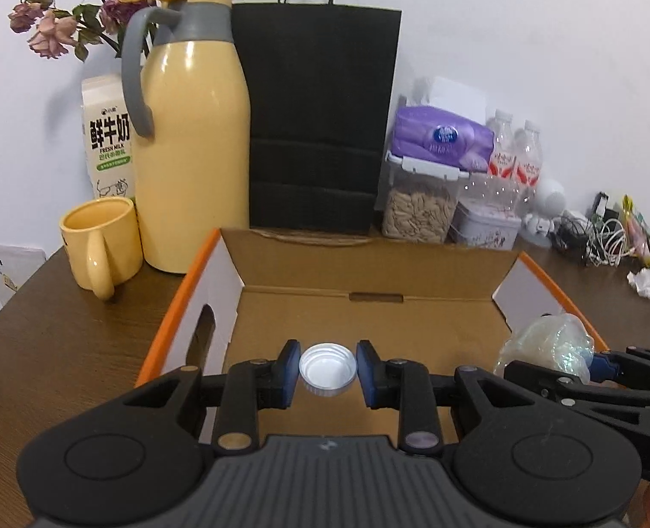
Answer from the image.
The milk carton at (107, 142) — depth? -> 33.4 cm
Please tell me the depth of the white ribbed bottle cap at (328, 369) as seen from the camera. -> 13.1 cm
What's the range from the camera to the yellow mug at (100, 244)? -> 25.3 cm
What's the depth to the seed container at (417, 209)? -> 43.2 cm
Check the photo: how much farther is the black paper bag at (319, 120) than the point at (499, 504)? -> 35.8 cm
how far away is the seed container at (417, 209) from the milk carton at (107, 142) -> 44.3 cm
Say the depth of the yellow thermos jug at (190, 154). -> 27.8 cm
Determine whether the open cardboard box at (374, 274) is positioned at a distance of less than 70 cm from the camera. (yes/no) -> Yes
